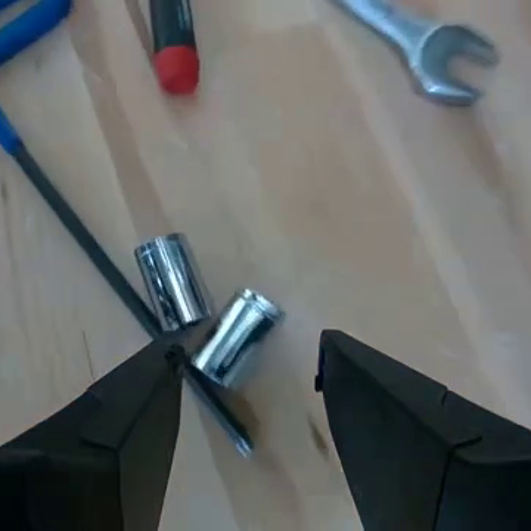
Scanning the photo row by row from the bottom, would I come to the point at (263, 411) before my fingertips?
Yes.

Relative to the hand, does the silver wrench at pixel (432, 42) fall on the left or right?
Right.

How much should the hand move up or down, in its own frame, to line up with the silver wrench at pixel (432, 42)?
Up 73 millimeters.

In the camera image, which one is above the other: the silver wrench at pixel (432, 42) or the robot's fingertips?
The silver wrench at pixel (432, 42).

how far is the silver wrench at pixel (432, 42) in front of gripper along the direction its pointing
84 millimeters.

